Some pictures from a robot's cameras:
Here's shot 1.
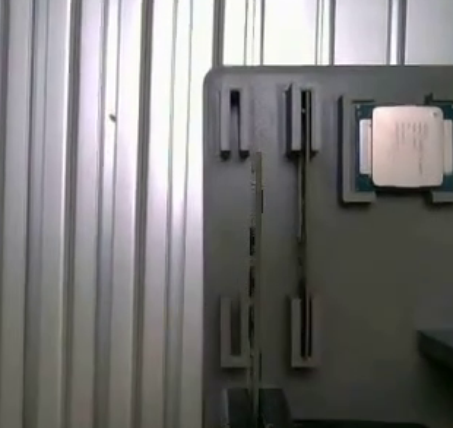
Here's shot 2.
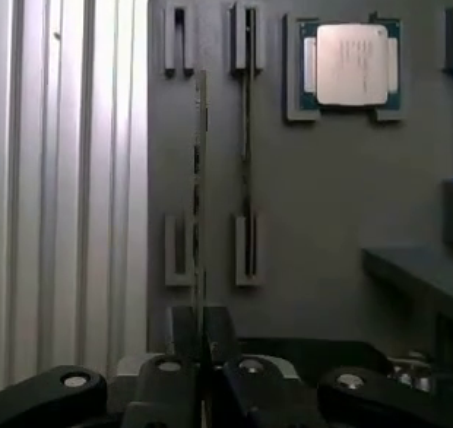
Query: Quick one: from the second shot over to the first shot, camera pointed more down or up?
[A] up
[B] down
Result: A
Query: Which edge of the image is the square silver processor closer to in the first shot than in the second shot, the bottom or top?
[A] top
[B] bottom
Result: B
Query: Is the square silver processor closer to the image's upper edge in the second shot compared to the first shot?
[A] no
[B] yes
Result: B
